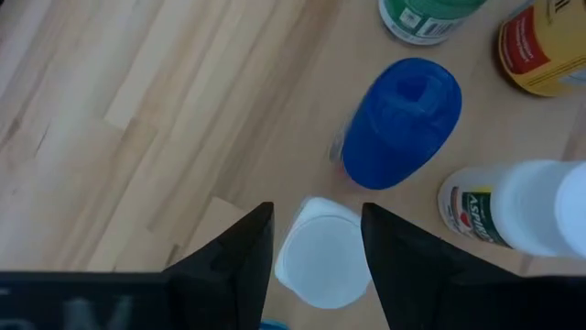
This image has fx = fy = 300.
Out of reach or not: with a 4.9 centimeters straight-line reach from the fingertips, is the white-capped bottle at column 514, row 205 out of reach?
=> Yes.
What horizontal direction, left or right, takes the white cap at column 322, row 266 to the white-capped bottle at column 514, row 205 in this picture?
=> Right.
In this photo, which way must the white cap at column 322, row 266 travel vertically to reach the white-capped bottle at column 514, row 205: up or down?
=> Up.
